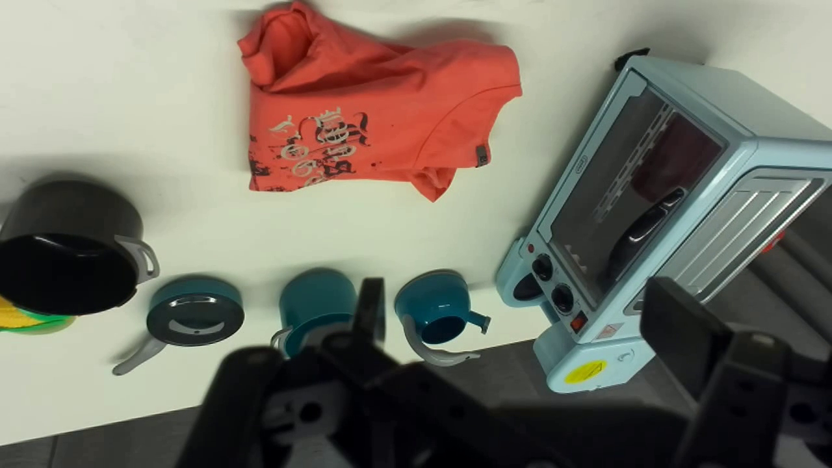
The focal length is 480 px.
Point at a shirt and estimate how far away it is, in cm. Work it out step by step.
Position in the image: (390, 110)
Edges: (250, 94), (501, 109)
Size in the image = √((501 - 250)² + (109 - 94)²) = 251 px
Actual size ≈ 25.3 cm
Depth = focal length · actual size / size in the image = 480 · 25.3 / 251 = 48.4 cm
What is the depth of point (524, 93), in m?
0.552
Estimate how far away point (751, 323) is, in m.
1.624
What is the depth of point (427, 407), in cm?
8.6
